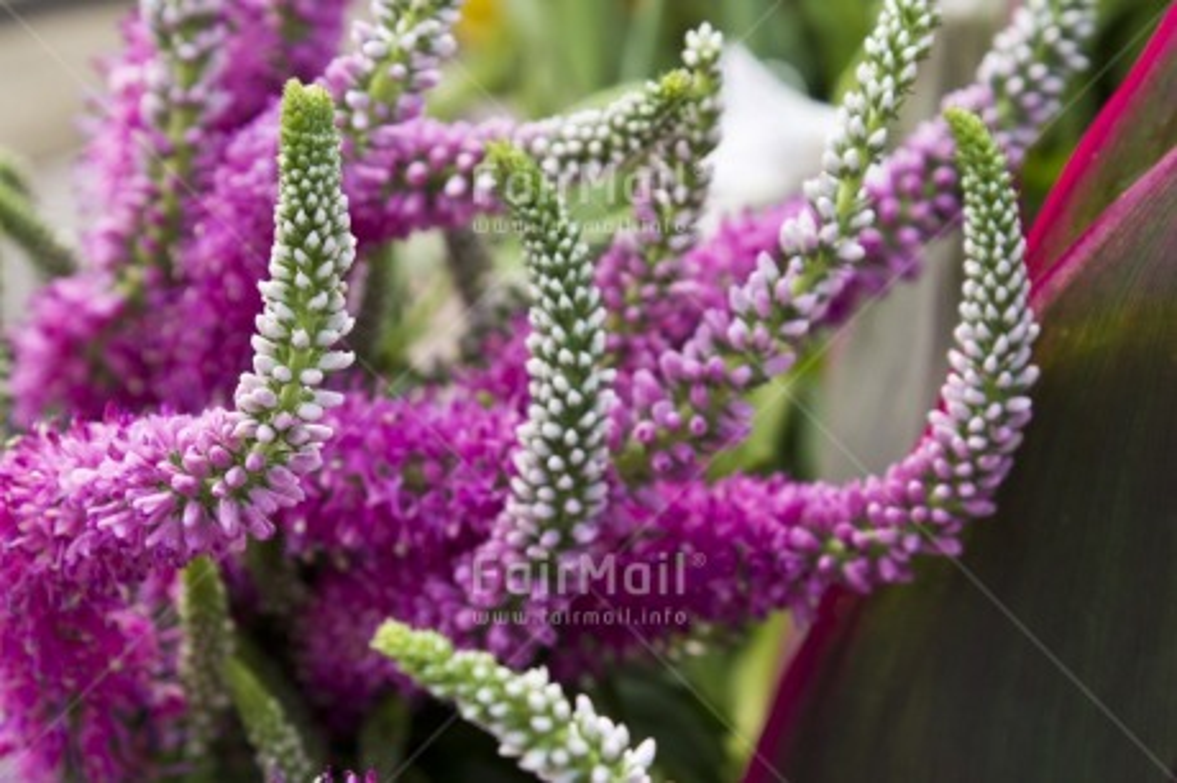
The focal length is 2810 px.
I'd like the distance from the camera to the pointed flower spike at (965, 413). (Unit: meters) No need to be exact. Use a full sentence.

The estimated depth of the pointed flower spike at (965, 413) from the camera is 0.40 meters.

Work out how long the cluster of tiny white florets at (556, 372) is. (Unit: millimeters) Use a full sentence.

The estimated length of the cluster of tiny white florets at (556, 372) is 55 millimeters.

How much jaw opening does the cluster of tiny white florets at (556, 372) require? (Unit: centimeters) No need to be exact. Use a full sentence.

The real width of the cluster of tiny white florets at (556, 372) is roughly 1 centimeter.

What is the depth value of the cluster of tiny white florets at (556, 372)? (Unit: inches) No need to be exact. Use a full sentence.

Relative to the camera, the cluster of tiny white florets at (556, 372) sits at a depth of 16 inches.

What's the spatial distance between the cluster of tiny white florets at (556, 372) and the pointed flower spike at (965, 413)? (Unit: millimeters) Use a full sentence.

The cluster of tiny white florets at (556, 372) and the pointed flower spike at (965, 413) sit about 59 millimeters from each other.

